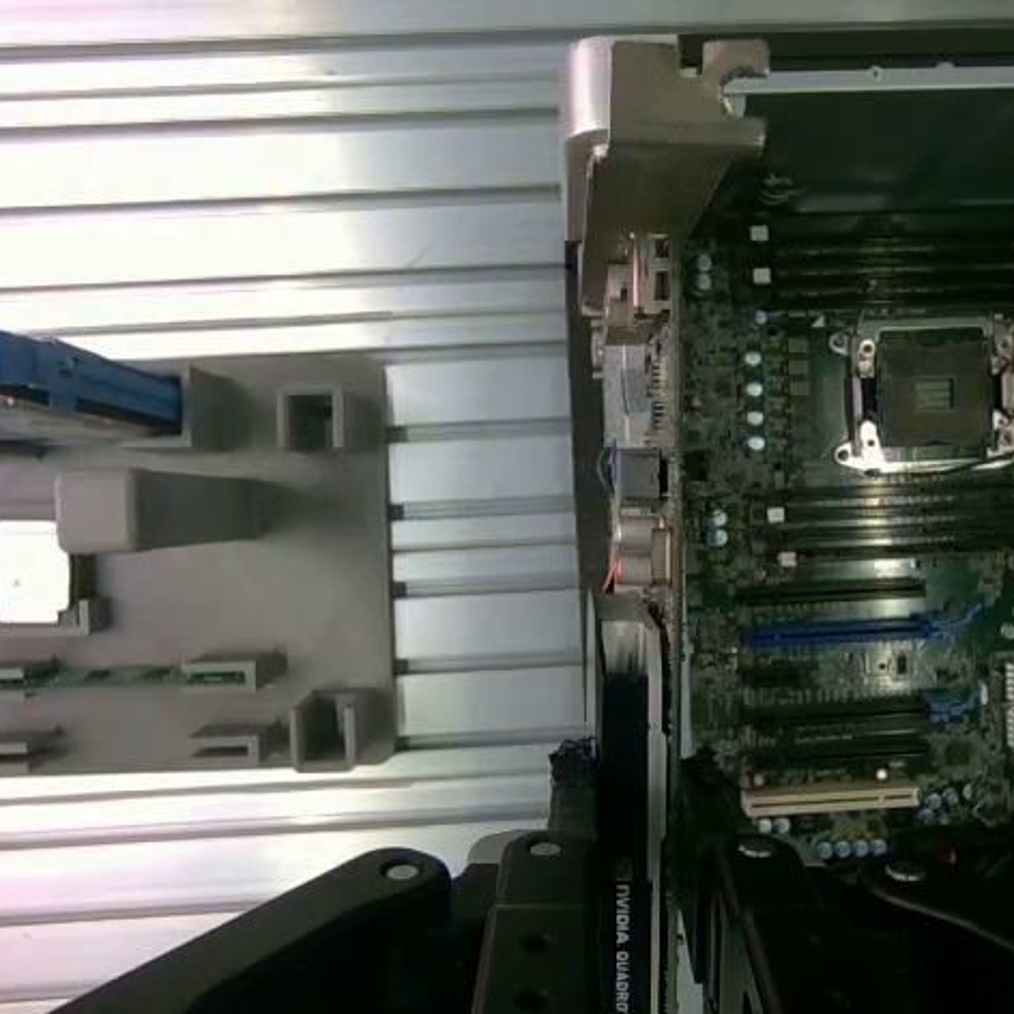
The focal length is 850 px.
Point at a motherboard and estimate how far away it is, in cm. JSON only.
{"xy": [939, 456], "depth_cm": 42.1}
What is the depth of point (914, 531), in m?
0.42
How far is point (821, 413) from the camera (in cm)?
41.9
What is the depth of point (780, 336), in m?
0.42
